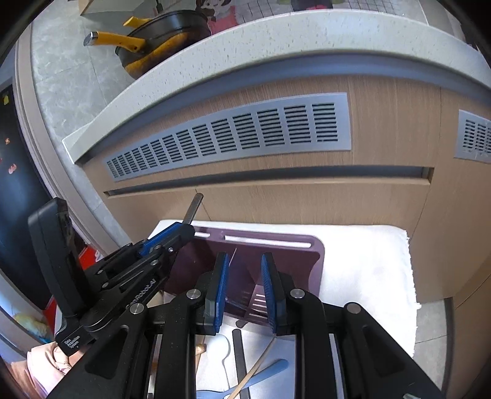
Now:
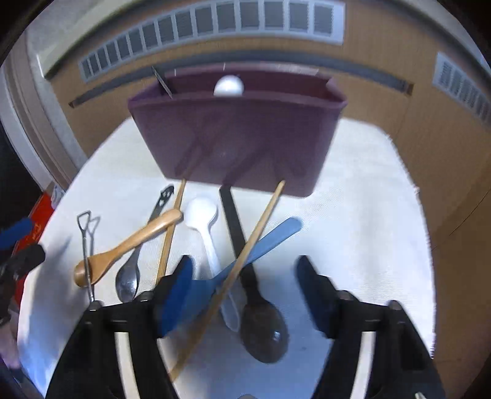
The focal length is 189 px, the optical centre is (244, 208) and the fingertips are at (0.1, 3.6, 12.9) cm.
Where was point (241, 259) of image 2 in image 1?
[242, 383]
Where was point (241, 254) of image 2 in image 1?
[242, 381]
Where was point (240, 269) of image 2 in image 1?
[240, 391]
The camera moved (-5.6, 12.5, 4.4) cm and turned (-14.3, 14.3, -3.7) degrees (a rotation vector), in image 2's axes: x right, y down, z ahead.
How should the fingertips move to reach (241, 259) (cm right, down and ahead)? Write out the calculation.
Match in image 1: (242, 383)
Lens distortion: too large to triangulate
Depth ≈ 14.3 cm
Right of the camera = (x - centre x) * depth / focal length = (241 - 244) * 14.3 / 189 = -0.2 cm
Down from the camera = (y - centre y) * depth / focal length = (259 - 208) * 14.3 / 189 = 3.9 cm
Offset = (right, down, depth) - fingertips = (-0.2, 3.9, 14.3) - (0.1, 3.6, 12.9) = (-0.3, 0.3, 1.4) cm
Would closing now pinch that exact spot? maybe
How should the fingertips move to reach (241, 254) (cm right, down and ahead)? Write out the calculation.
Match in image 1: (242, 381)
Lens distortion: too large to triangulate
Depth ≈ 14.5 cm
Right of the camera = (x - centre x) * depth / focal length = (241 - 244) * 14.5 / 189 = -0.2 cm
Down from the camera = (y - centre y) * depth / focal length = (254 - 208) * 14.5 / 189 = 3.5 cm
Offset = (right, down, depth) - fingertips = (-0.2, 3.5, 14.5) - (0.1, 3.6, 12.9) = (-0.3, -0.1, 1.6) cm
Would closing now pinch that exact spot? no
